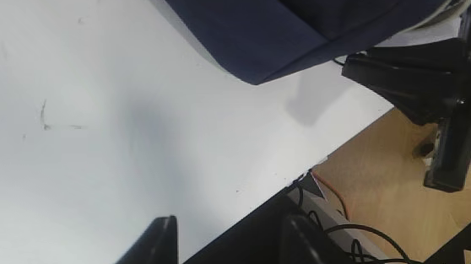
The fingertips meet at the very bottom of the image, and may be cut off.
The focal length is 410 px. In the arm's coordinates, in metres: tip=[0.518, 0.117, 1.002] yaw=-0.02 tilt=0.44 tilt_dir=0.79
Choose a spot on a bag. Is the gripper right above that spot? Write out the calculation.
Bag: pixel (316, 8)
Going straight down, the gripper lands at: (142, 167)
Offset right in the image ≈ 0.072 m
Offset up in the image ≈ 0.096 m
Image right, in the arm's axes = (cos(yaw), sin(yaw)) = (cos(-0.02), sin(-0.02)) = (1.000, -0.020)
Image up, in the arm's axes = (-sin(yaw), cos(yaw)) = (0.020, 1.000)
Move = offset right · image right + offset up · image up = 0.072 · (1.000, -0.020) + 0.096 · (0.020, 1.000) = (0.074, 0.095) m
New position = tip + move = (0.518, 0.117) + (0.074, 0.095) = (0.592, 0.212) m
Distance to move = √(0.074² + 0.095²) = 0.120 m
Lined up (within 0.02 m)? 0.120 ≥ 0.02, so no
